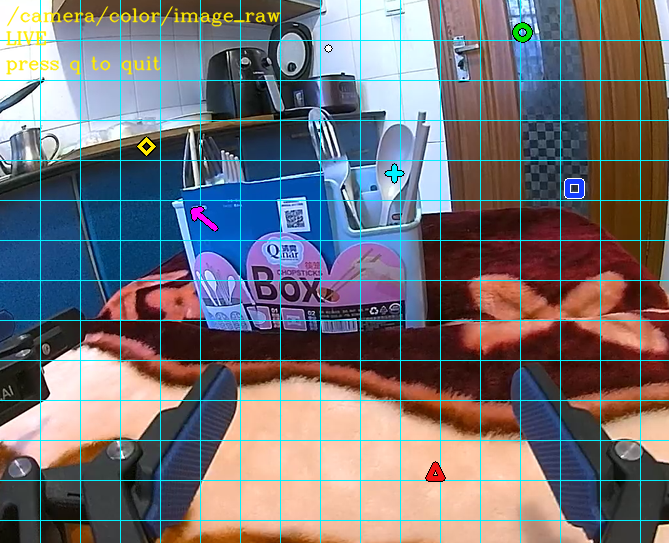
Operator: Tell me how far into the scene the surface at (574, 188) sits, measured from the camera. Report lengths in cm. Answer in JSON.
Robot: {"result_cm": 125.2}
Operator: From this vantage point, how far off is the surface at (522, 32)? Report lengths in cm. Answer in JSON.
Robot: {"result_cm": 112.8}
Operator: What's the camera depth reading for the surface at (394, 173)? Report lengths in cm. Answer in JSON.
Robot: {"result_cm": 29.2}
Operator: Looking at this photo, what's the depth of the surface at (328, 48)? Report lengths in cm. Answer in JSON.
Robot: {"result_cm": 158.6}
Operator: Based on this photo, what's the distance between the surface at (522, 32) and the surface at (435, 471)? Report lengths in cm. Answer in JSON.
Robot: {"result_cm": 149.0}
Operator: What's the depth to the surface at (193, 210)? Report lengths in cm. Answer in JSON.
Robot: {"result_cm": 29.3}
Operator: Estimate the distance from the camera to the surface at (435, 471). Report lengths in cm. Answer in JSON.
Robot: {"result_cm": 15.5}
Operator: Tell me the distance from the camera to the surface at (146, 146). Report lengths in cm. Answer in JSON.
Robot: {"result_cm": 77.8}
